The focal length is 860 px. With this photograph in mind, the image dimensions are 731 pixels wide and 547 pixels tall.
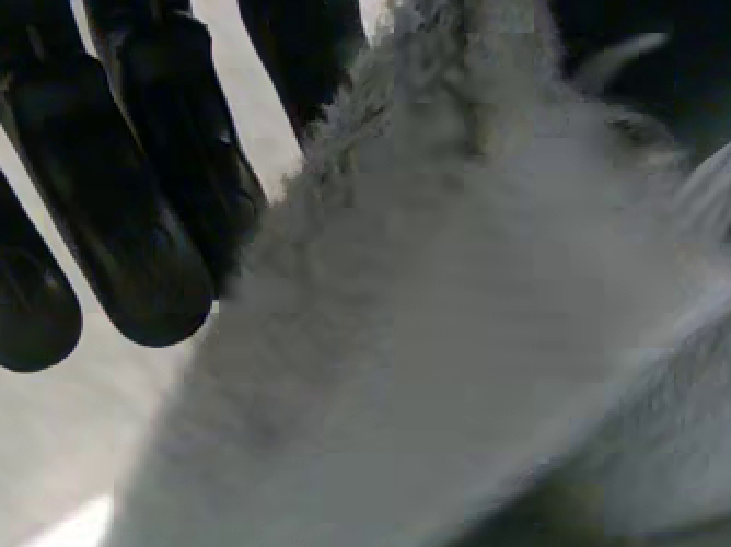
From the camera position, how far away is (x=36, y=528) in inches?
21.16

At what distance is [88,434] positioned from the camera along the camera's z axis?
563mm

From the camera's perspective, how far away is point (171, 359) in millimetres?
603

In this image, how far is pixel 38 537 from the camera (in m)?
0.537

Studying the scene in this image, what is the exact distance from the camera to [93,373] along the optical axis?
0.569 m
